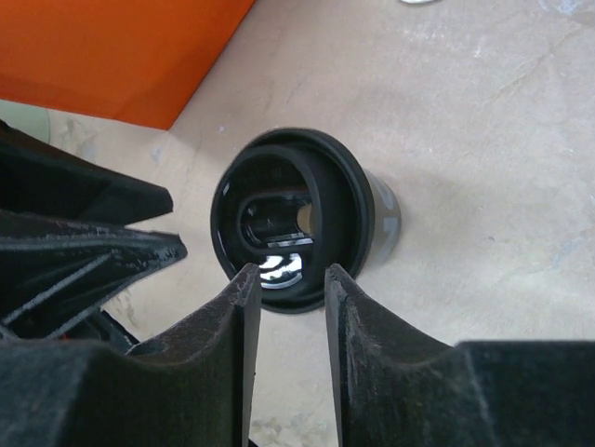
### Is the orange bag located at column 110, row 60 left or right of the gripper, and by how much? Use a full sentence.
To line the gripper up with the orange bag located at column 110, row 60, it needs to move 13.0 cm left.

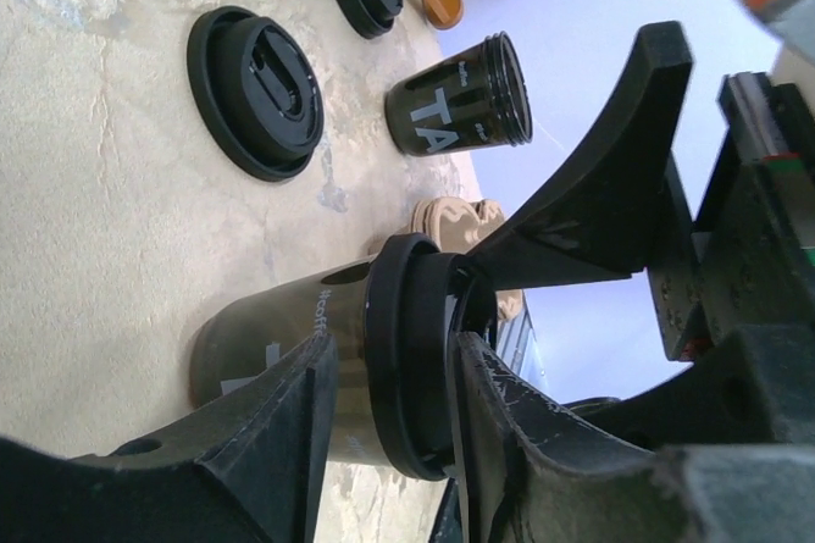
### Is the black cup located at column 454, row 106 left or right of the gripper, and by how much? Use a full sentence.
To line the gripper up with the black cup located at column 454, row 106, it needs to move 3.3 cm right.

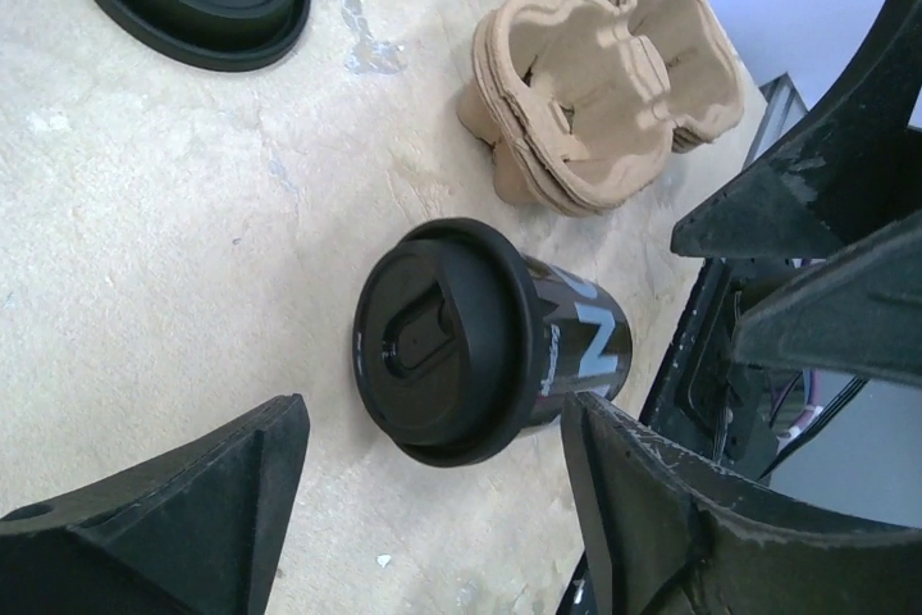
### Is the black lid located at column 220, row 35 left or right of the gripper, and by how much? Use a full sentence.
To line the gripper up with the black lid located at column 220, row 35, it needs to move 8.6 cm left.

